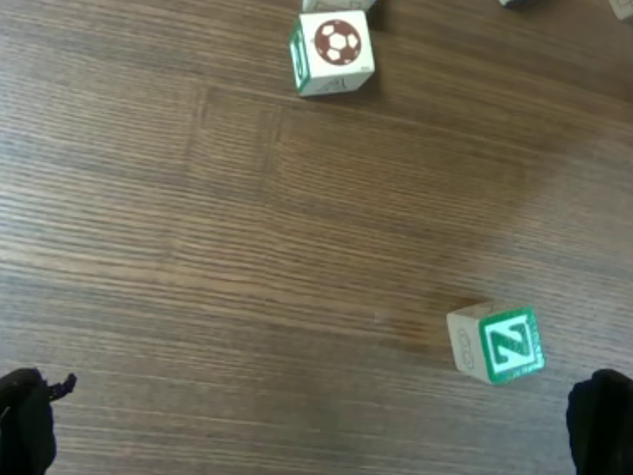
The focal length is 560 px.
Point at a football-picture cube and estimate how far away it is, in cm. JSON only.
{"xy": [329, 40], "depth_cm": 24.5}
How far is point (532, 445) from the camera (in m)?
0.281
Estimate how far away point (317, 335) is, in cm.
26.1
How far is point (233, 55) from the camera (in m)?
0.266
